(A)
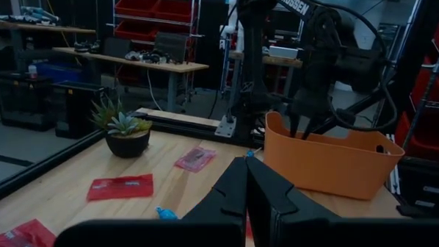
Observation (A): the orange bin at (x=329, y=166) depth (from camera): 0.47 meters
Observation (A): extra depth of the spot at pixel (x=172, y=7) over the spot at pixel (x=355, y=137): 2.65 meters
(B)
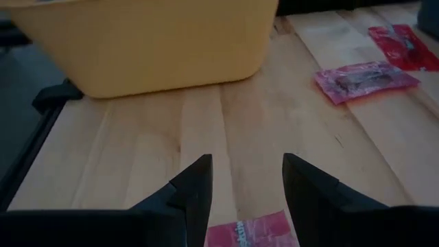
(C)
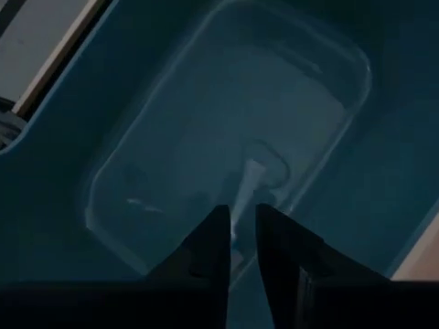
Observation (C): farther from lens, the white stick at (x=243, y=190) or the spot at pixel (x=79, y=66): the white stick at (x=243, y=190)
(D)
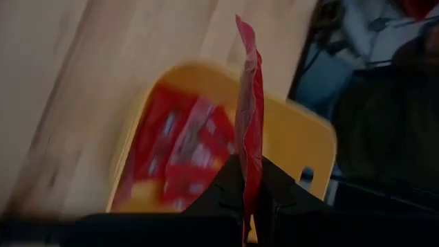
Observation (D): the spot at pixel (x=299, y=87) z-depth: 0.44 meters
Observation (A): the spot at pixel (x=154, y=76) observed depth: 3.14 meters
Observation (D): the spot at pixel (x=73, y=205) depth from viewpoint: 0.25 meters
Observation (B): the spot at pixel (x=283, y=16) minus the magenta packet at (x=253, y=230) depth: 0.24 meters
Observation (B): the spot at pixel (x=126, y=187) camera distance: 0.20 meters
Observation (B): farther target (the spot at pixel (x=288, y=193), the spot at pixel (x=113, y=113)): the spot at pixel (x=113, y=113)
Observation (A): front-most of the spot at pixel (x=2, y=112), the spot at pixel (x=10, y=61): the spot at pixel (x=2, y=112)
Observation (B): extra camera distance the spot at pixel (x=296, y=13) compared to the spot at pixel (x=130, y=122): 0.15 meters
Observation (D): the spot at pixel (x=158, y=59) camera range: 0.28 meters
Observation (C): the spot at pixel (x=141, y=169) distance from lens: 0.24 meters
